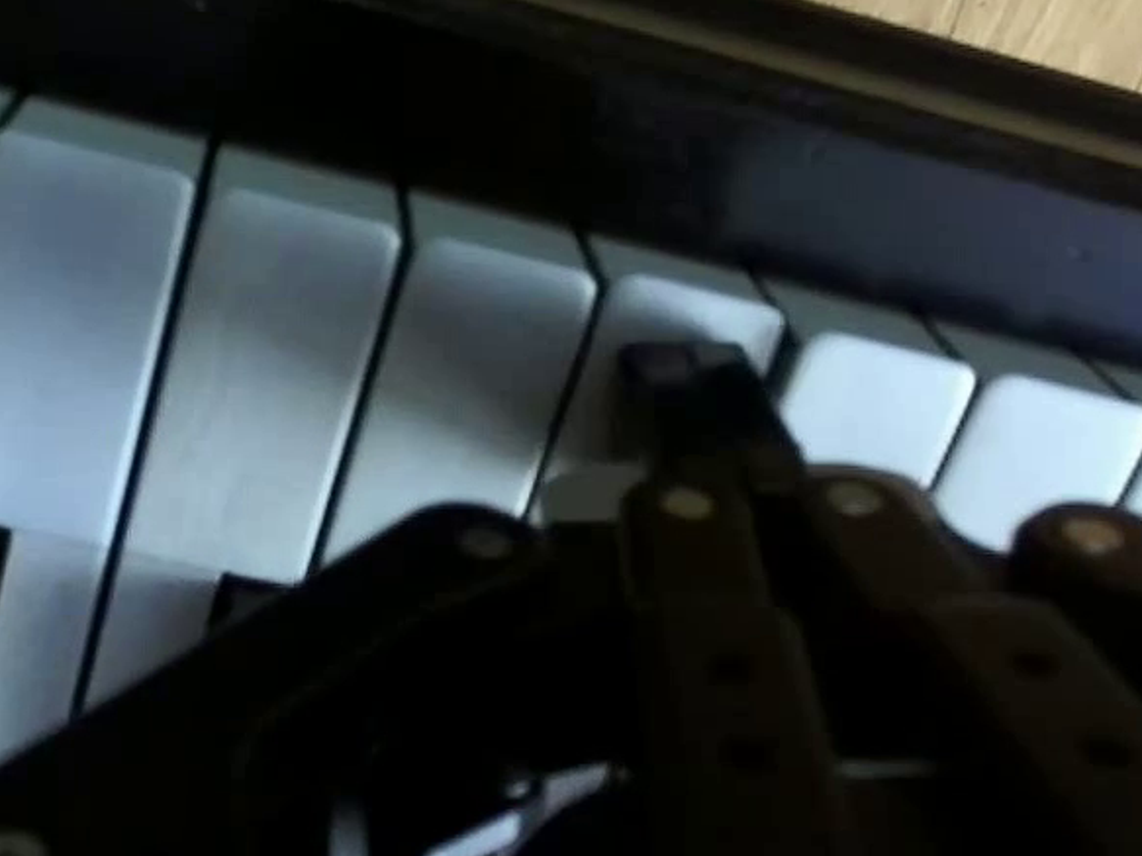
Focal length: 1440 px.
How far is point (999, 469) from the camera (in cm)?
16.8
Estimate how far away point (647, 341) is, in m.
0.162
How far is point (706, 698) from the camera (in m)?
0.093
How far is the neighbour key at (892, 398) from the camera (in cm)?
17.0
